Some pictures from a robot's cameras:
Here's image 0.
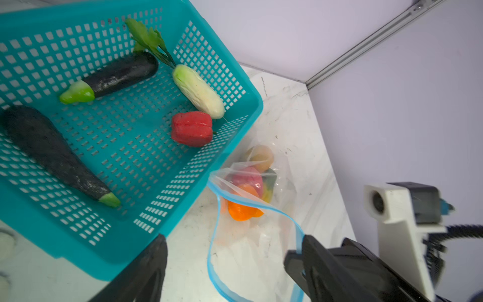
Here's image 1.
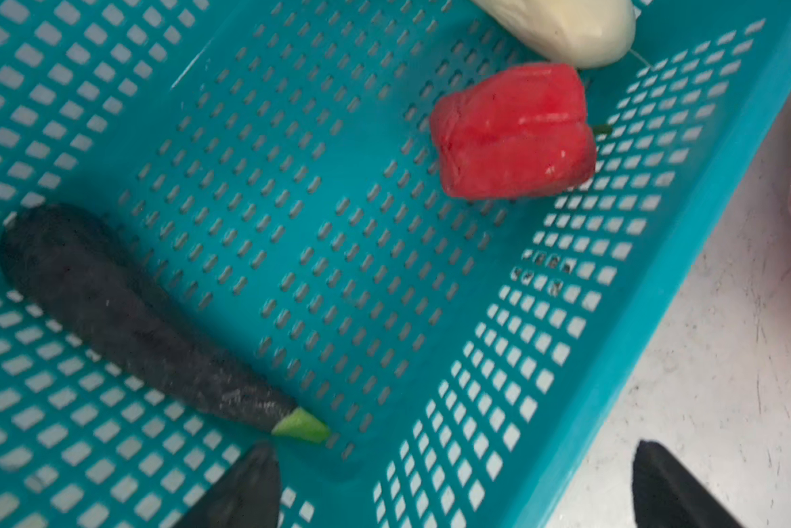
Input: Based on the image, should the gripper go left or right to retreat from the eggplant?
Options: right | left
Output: right
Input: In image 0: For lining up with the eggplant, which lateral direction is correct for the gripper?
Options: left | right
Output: left
